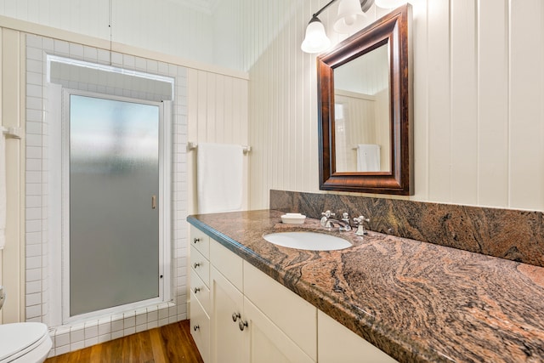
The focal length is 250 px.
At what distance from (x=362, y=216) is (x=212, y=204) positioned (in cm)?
129

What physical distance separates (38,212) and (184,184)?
897 millimetres

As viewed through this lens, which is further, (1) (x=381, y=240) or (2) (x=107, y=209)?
(2) (x=107, y=209)

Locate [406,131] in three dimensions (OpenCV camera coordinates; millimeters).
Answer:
(525, -195, 992)

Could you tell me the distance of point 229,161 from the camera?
2.15m

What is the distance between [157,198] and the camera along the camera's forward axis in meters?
2.00

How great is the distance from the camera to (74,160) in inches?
68.6

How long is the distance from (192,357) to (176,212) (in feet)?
3.24

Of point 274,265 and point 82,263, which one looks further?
point 82,263

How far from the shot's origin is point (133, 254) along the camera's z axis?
75.8 inches

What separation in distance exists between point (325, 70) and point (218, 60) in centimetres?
194

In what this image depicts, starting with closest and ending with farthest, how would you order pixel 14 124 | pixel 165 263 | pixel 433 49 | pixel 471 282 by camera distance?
pixel 471 282 → pixel 433 49 → pixel 14 124 → pixel 165 263

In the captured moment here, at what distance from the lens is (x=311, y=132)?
155 centimetres

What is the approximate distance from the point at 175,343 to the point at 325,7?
2241 millimetres

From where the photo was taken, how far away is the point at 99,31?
243 cm

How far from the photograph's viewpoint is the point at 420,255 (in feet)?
2.57

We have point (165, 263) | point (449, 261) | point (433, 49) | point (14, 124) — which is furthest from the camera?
point (165, 263)

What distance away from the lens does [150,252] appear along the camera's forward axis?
1985 mm

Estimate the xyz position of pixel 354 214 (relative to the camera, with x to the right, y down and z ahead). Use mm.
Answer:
(403, 161, 1239)

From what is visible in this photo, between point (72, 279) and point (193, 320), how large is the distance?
91 cm

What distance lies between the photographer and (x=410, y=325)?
1.34 ft

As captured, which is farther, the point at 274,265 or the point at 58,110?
the point at 58,110

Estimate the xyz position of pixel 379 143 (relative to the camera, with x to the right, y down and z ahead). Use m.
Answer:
(0.48, -0.17, 1.13)
